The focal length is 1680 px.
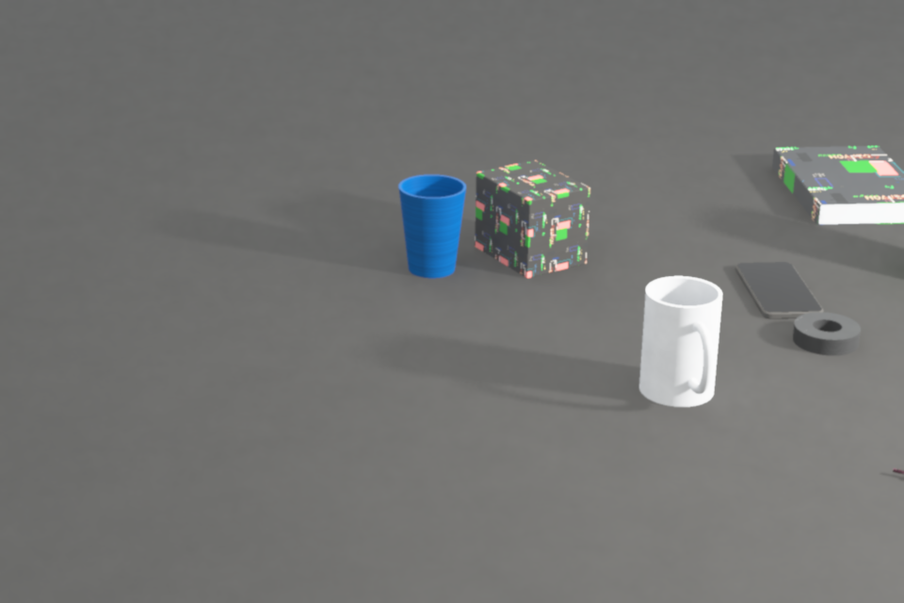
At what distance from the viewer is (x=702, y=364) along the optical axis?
165.2 centimetres

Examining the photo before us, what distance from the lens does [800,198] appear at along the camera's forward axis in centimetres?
223.0

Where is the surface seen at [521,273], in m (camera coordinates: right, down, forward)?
(0.083, -0.033, 2.003)

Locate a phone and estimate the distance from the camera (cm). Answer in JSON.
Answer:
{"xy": [777, 289], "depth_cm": 195.5}

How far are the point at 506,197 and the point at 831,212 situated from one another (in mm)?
456

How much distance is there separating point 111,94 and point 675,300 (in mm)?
1215

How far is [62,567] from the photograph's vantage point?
4.673 ft

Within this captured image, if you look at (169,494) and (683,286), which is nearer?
(169,494)

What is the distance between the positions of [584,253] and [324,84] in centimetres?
80.7

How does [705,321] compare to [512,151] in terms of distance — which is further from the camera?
[512,151]

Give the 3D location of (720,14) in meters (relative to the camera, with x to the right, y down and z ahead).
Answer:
(0.500, -0.533, 3.120)

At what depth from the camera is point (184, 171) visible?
2311 millimetres

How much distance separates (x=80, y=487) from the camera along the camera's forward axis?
1.544m

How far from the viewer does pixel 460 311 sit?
1.907 m

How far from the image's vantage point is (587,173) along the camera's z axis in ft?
7.633

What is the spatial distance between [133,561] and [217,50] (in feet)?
5.144

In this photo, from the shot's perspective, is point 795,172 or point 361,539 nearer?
point 361,539

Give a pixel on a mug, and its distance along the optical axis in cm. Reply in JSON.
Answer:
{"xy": [680, 341], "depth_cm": 167.5}

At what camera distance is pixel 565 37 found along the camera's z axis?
296.3 cm
